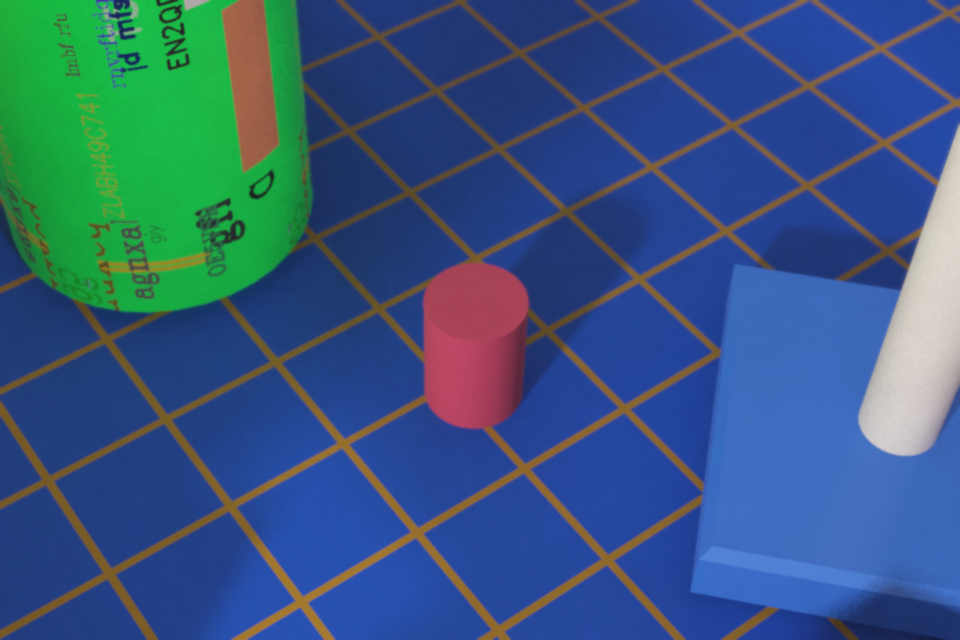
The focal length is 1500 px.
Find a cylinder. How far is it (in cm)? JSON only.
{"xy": [474, 344], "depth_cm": 28.0}
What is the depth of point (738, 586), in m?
0.270
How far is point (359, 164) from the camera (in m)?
0.350
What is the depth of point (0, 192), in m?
0.309
